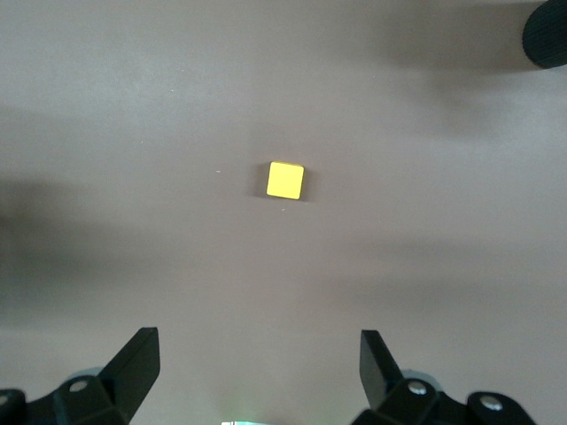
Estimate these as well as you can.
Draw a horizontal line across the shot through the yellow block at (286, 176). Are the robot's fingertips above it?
No.
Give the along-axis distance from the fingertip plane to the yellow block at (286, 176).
36.2 centimetres more.
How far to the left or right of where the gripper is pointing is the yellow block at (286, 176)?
Looks like 1.6 centimetres to the right.
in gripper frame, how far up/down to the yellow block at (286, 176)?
Move 7.4 centimetres up.
